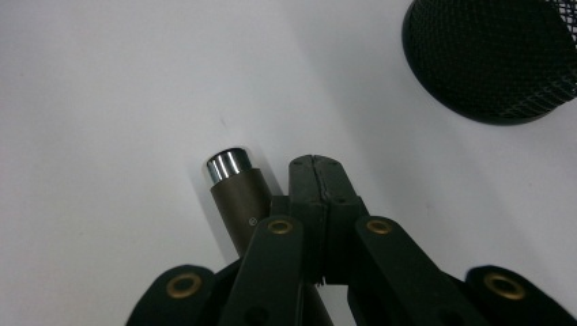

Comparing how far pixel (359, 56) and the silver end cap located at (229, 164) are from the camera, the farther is pixel (359, 56).
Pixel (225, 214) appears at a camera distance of four inches.
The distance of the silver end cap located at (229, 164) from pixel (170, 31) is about three inches.
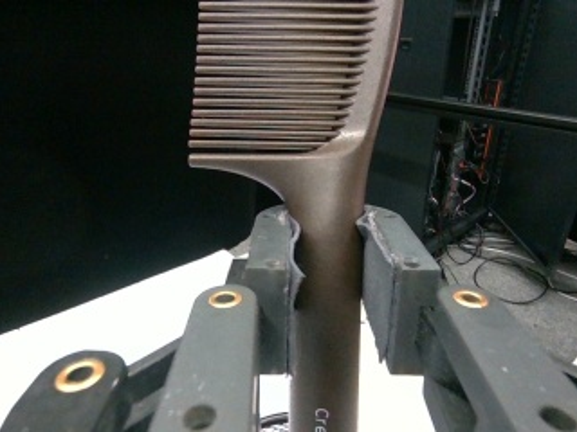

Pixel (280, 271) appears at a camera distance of three inches.
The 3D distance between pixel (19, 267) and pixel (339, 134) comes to thirty inches.
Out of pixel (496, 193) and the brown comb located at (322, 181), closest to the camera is the brown comb located at (322, 181).
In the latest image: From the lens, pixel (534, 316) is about fifty-four inches away.
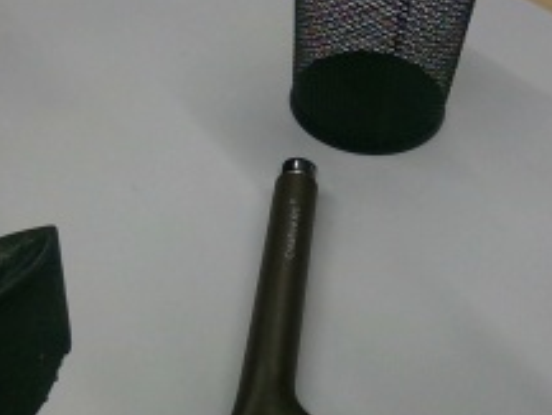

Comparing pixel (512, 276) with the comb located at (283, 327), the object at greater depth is pixel (512, 276).
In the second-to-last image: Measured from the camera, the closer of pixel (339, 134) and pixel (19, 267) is pixel (339, 134).
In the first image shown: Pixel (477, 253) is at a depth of five inches.
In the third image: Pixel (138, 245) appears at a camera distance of nine inches.
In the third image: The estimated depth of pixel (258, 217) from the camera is ten inches.
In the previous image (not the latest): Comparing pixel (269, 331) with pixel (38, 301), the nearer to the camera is pixel (269, 331).
